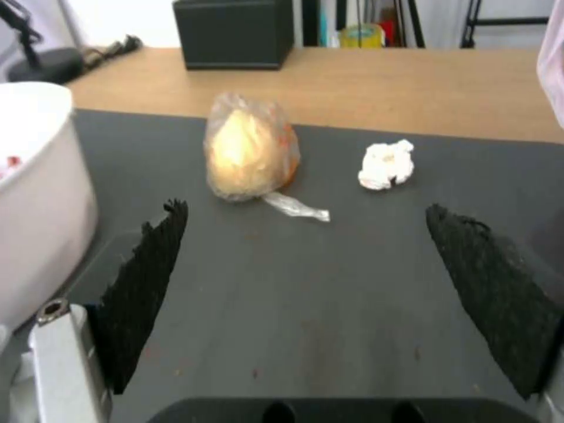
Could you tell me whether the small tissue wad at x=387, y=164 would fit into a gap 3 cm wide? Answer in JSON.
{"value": false}
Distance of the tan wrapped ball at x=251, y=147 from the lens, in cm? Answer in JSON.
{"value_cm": 27.4}
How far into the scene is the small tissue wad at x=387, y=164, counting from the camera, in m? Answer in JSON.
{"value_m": 0.286}
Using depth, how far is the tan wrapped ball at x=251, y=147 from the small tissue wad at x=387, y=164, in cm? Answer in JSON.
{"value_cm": 13.6}
